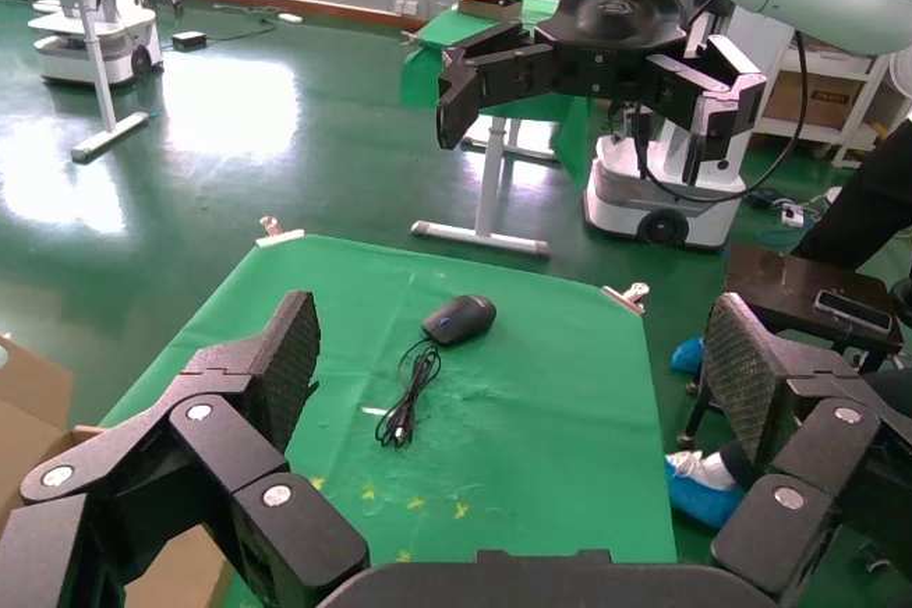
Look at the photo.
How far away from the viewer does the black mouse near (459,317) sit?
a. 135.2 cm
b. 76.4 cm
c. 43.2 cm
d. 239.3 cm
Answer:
b.
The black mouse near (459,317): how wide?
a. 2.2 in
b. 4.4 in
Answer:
a.
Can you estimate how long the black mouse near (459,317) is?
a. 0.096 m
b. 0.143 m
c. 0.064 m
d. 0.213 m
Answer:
a.
